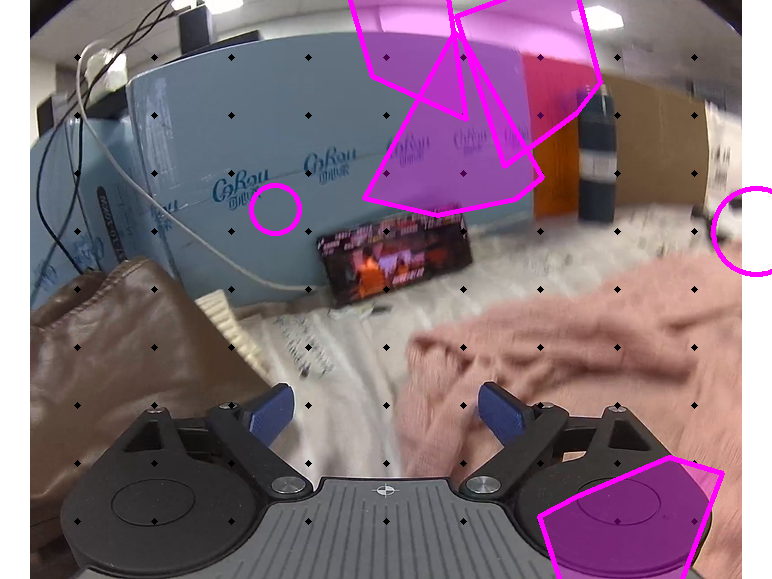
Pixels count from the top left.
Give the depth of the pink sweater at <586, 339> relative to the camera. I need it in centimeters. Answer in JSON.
{"result_cm": 18.9}

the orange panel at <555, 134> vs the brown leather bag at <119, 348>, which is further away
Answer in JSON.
{"result": "orange panel"}

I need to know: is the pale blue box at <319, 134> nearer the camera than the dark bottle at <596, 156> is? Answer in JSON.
{"result": true}

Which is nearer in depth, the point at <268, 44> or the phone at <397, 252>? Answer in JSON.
{"result": "point at <268, 44>"}

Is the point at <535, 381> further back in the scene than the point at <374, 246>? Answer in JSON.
{"result": false}

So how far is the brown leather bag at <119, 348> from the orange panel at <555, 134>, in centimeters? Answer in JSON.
{"result_cm": 61.1}

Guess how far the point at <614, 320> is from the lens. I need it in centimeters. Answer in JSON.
{"result_cm": 18.6}

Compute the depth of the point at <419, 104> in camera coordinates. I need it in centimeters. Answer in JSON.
{"result_cm": 30.7}

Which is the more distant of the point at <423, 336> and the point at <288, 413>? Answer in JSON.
{"result": "point at <423, 336>"}

